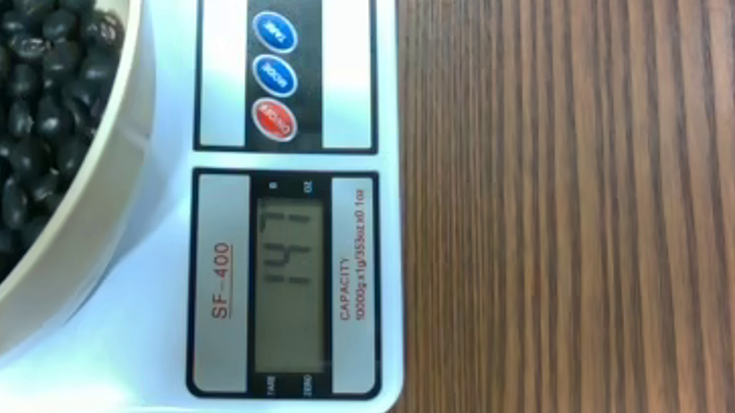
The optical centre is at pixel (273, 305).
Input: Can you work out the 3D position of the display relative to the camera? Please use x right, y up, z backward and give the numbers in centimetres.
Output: [0.6, 2.6, -19.6]
